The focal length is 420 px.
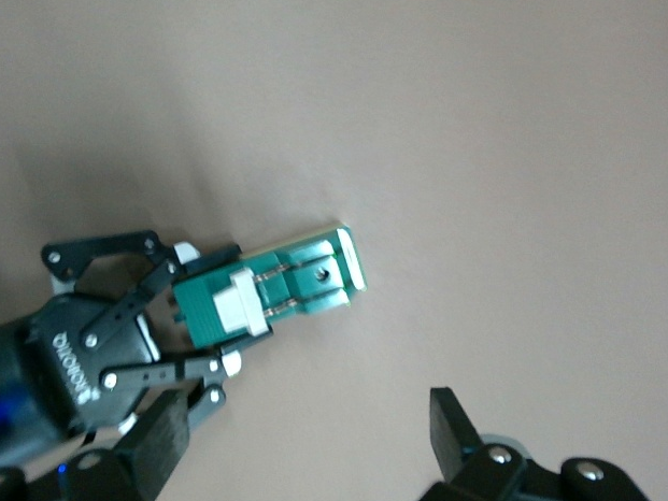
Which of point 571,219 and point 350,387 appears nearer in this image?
point 350,387

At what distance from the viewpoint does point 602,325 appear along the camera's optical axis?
1.178ft

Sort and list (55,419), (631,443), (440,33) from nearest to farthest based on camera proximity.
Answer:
(55,419), (440,33), (631,443)

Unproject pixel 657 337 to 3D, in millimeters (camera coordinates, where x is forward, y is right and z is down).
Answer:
(372, 294, 79)

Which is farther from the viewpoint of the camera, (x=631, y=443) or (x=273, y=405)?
(x=631, y=443)

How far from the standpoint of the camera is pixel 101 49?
26.4 cm

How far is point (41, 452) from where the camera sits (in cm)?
22.0

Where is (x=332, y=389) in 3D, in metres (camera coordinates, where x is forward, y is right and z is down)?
(0.317, -0.001, 0.107)

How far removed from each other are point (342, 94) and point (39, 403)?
0.260m

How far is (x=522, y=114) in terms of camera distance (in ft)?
1.060

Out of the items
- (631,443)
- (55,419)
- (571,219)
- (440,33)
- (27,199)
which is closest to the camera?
(55,419)

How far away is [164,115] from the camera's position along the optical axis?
0.901 feet

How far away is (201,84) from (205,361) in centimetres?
18.2

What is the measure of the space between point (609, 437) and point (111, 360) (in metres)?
0.417

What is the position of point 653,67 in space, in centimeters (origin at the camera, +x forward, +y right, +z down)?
(34.1, 26.5, -15.2)

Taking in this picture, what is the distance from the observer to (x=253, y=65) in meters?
0.282

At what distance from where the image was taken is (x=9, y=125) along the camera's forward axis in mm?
258

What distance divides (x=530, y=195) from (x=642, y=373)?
8.01 inches

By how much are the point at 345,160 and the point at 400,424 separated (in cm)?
21.1

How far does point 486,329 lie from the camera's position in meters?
0.337

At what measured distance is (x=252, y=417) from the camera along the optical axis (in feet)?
1.009

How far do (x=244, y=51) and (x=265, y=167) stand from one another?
78 millimetres

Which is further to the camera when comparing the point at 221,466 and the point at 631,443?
the point at 631,443
